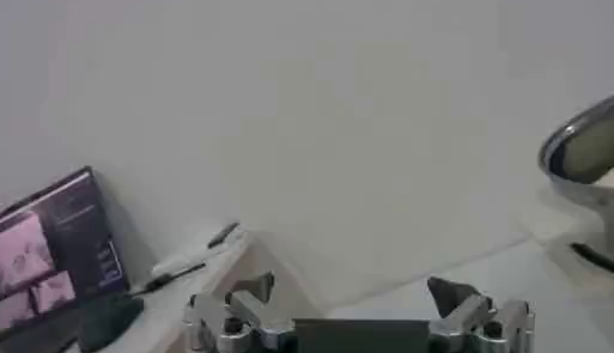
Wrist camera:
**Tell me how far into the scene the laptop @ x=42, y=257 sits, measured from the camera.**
Around 0.853 metres

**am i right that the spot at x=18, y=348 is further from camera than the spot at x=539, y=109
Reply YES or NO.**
YES

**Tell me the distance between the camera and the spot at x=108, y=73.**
Around 0.760 metres

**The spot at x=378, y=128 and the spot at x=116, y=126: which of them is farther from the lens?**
The spot at x=116, y=126

